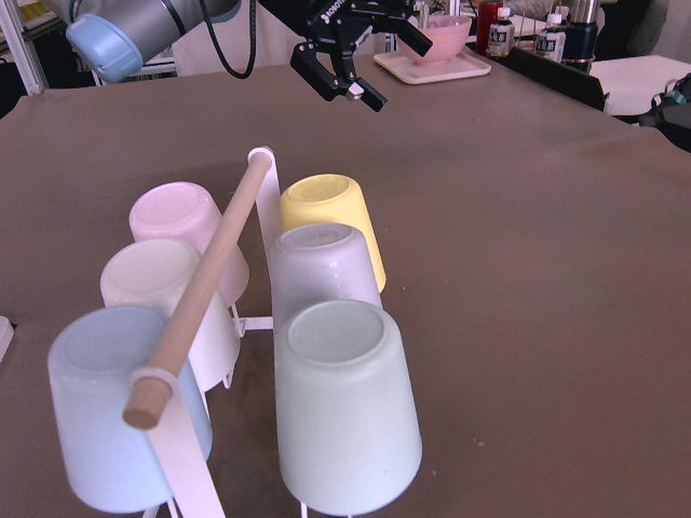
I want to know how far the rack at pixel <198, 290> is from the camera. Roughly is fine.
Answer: 24 centimetres
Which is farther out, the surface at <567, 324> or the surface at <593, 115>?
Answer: The surface at <593, 115>
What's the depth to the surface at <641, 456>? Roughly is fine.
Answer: 33 centimetres
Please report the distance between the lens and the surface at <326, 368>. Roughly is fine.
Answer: 21 centimetres
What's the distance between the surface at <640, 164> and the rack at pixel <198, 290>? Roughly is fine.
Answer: 69 centimetres
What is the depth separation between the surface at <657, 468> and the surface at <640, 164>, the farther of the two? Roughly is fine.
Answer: 38 centimetres
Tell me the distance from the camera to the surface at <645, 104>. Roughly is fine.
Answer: 119 centimetres
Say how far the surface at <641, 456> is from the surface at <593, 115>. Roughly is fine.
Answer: 72 centimetres
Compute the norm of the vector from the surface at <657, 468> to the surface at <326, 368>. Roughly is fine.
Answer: 26 centimetres
